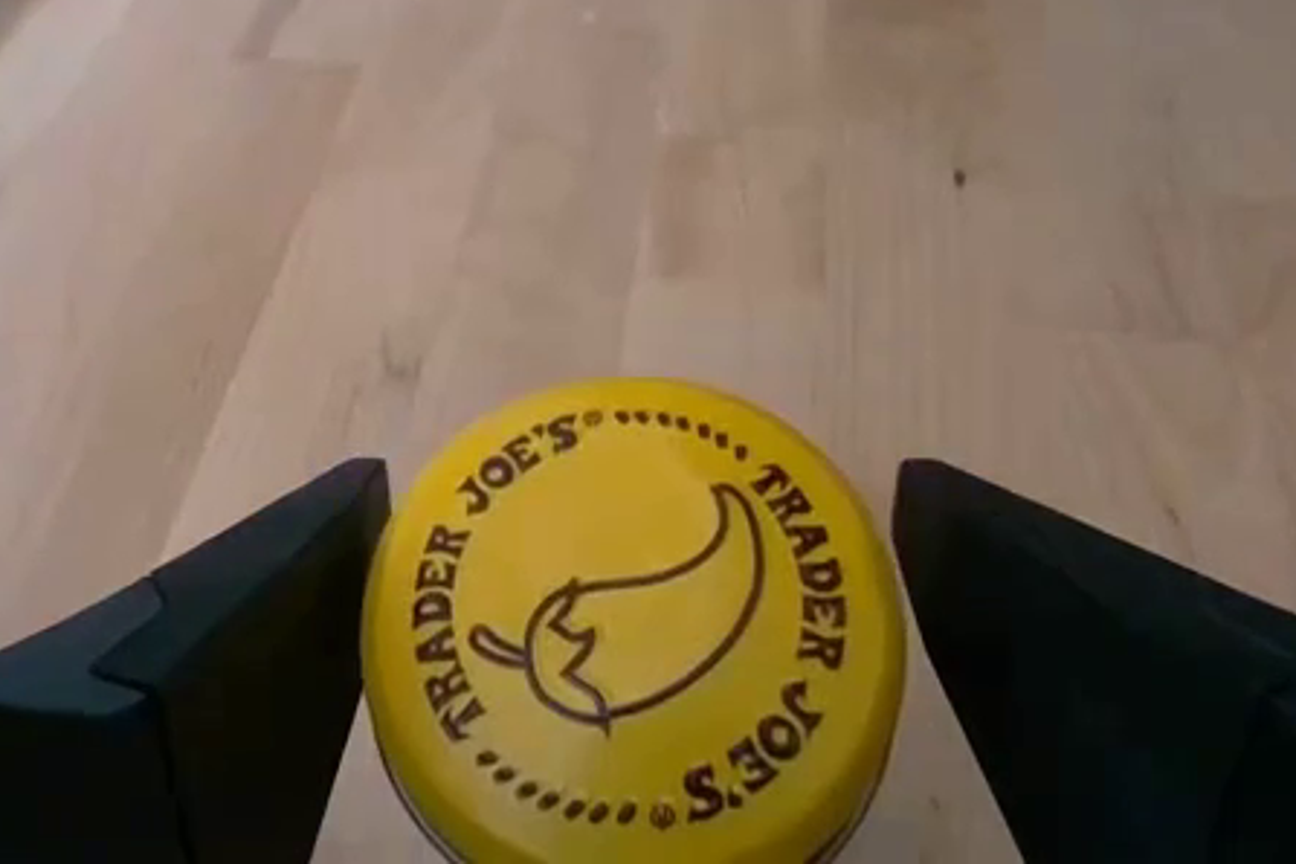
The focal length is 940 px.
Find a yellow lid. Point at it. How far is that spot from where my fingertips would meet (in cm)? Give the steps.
Where the fingertips would meet: pixel (643, 516), depth ≈ 11.0 cm
Yellow lid: pixel (636, 619), depth ≈ 7.8 cm
Forward = object depth − fingertip depth = 7.8 − 11.0 = -3.2 cm
Right of the fingertips ≈ -0.3 cm
Down from the fingertips ≈ 0.3 cm
Total distance = √(forward² + right² + down²) = √((-3.2)² + (-0.3)² + 0.3²) = 3.2 cm
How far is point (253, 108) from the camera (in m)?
0.287
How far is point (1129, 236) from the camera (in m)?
0.228
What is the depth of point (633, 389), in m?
0.091
